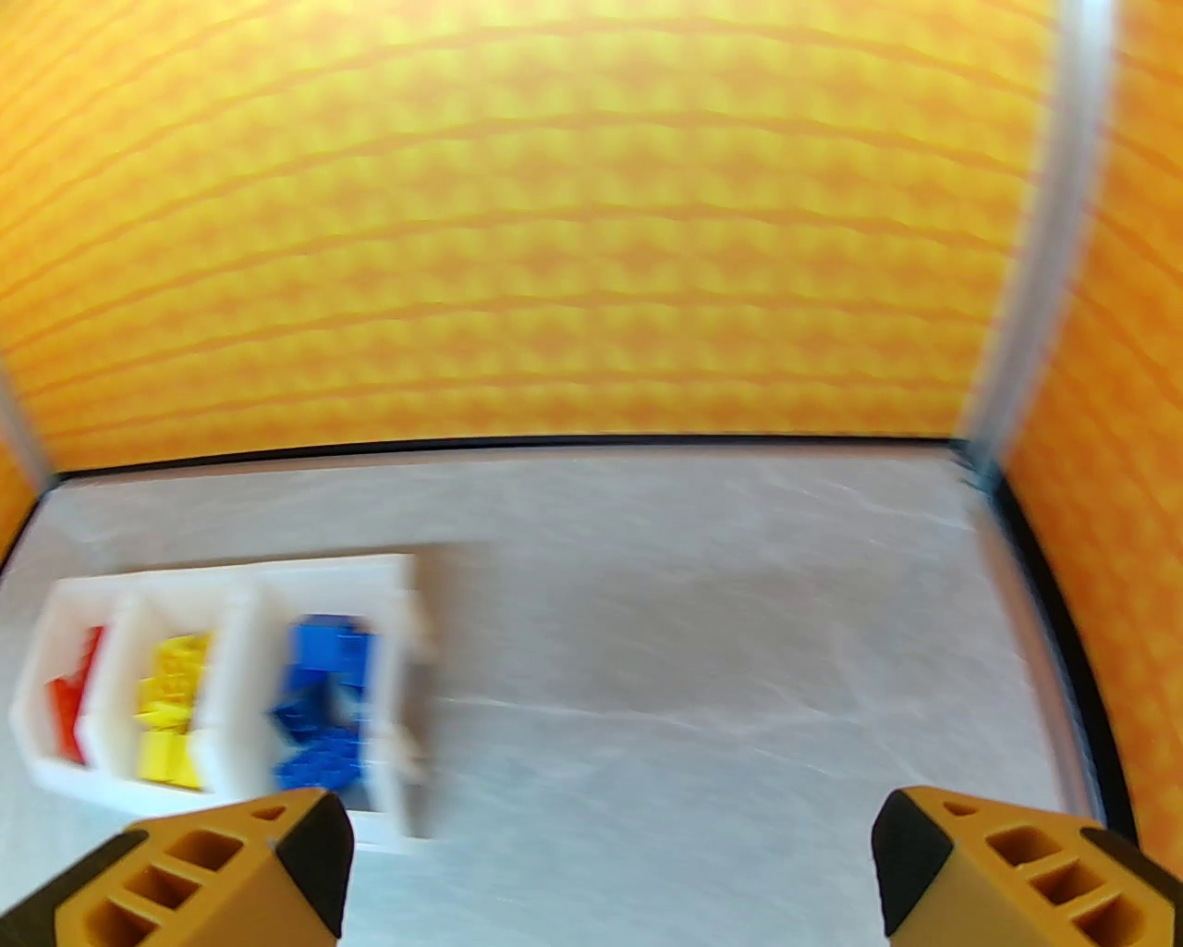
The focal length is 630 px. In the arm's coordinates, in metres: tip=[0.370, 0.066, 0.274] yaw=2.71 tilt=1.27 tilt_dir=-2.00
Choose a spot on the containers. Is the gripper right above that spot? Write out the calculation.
Containers: pixel (303, 572)
Going straight down, the gripper lands at: (615, 945)
Error right in the picture ≈ -0.200 m
Error up in the picture ≈ 0.209 m
Picture right, in the arm's axes = (cos(yaw), sin(yaw)) = (cos(2.71), sin(2.71)) = (-0.908, 0.418)
Picture up, in the arm's axes = (-sin(yaw), cos(yaw)) = (-0.418, -0.908)
Move = error right · picture right + error up · picture up = -0.200 · (-0.908, 0.418) + 0.209 · (-0.418, -0.908) = (0.094, -0.273) m
New position = tip + move = (0.370, 0.066) + (0.094, -0.273) = (0.464, -0.207) m
Distance to move = √(0.094² + (-0.273)²) = 0.289 m
Lined up (within 0.02 m)? 0.289 ≥ 0.02, so no
